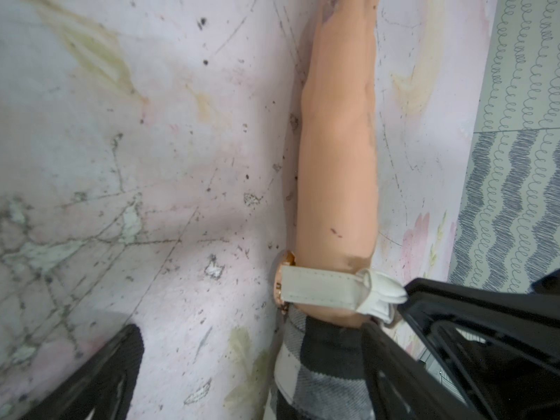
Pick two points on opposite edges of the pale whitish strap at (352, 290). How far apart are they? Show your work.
Actual size ≈ 5.9 cm
Edges: (282, 275), (404, 301)
Size in pixels = √((404 - 282)² + (301 - 275)²) = 125 px
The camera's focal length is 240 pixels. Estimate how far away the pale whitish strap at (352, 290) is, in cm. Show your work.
Depth = focal length · actual size / size in pixels = 240 · 5.9 / 125 = 11.3 cm
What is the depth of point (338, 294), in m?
0.112
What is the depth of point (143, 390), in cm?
10.1
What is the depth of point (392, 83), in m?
0.205
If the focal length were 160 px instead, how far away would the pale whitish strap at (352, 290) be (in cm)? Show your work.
Depth = focal length · actual size / size in pixels = 160 · 5.9 / 125 = 7.6 cm
